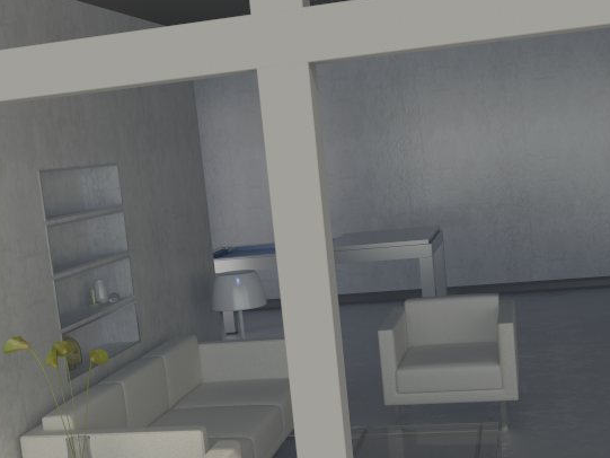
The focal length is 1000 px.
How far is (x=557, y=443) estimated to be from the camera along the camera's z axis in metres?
5.17

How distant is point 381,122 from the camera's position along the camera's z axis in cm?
1021

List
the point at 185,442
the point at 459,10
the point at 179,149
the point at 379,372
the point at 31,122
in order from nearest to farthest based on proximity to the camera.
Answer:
the point at 459,10 → the point at 185,442 → the point at 31,122 → the point at 179,149 → the point at 379,372

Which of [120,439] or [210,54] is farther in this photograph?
[120,439]

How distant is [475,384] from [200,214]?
2.26 metres

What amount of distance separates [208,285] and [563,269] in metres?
4.54

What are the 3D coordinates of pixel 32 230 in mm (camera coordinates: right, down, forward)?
(-1211, 8, 4419)

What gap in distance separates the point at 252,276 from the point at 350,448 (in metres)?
5.20

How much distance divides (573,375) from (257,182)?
4.79 m

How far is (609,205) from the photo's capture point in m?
9.84

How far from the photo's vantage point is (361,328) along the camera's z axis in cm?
900

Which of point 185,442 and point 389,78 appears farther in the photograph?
point 389,78

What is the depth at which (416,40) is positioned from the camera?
91 cm

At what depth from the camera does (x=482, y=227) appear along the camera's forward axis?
10.1 m

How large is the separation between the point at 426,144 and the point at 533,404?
4.59m

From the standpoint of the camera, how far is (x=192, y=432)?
12.8 feet

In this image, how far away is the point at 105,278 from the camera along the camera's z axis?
5512 millimetres

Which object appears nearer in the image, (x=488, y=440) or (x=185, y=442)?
(x=185, y=442)

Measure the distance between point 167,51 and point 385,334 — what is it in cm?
476

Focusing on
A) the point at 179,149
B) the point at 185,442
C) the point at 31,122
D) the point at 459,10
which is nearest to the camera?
the point at 459,10

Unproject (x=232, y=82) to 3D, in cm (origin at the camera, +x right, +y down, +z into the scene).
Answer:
(-75, -151, 1049)

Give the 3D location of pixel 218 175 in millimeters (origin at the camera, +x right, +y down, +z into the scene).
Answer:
(-919, -562, 10618)

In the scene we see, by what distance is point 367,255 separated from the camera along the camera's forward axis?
26.0 feet
